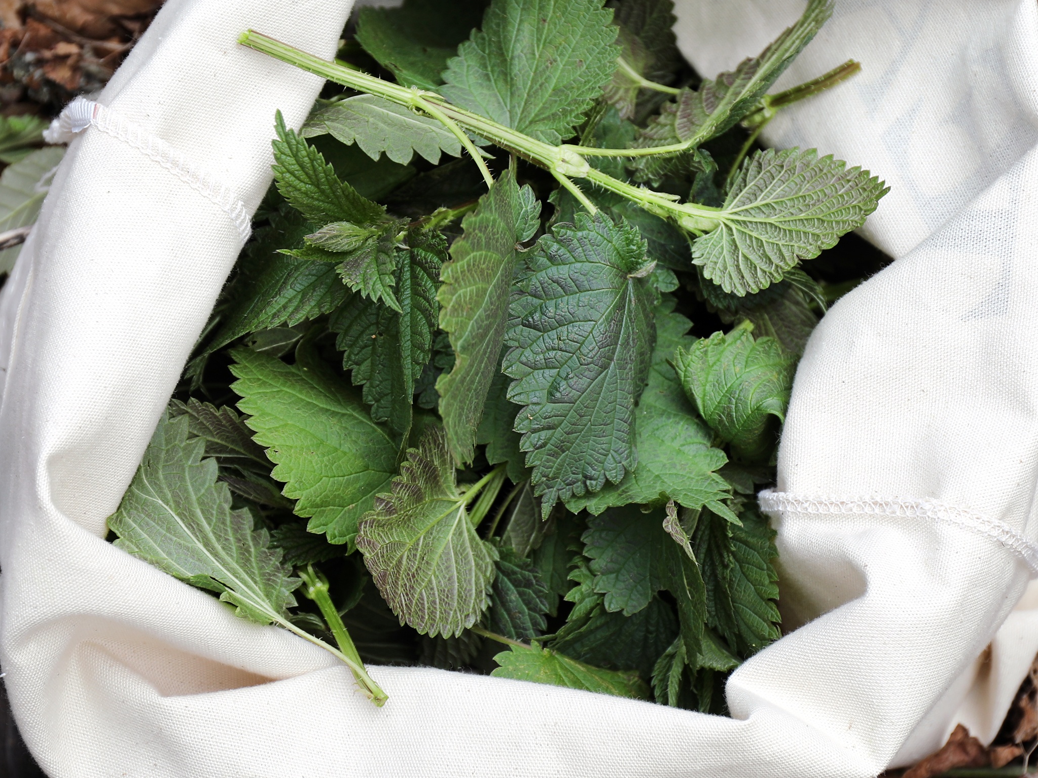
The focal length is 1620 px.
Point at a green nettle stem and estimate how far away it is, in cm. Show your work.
Location: (501, 136)
Edges: (239, 37), (720, 218)
Apparent size = sqrt((720 - 239)^2 + (218 - 37)^2) = 514 px
True size: about 13.6 cm
Distance = focal length * true size / apparent size = 1620 * 13.6 / 514 = 42.9 cm
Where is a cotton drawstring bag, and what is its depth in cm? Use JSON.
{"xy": [870, 422], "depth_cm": 43.3}
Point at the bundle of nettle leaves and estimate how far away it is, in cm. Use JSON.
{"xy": [510, 347], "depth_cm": 42.3}
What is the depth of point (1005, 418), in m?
0.42
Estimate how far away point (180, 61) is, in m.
0.42
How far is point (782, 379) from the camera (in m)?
0.45
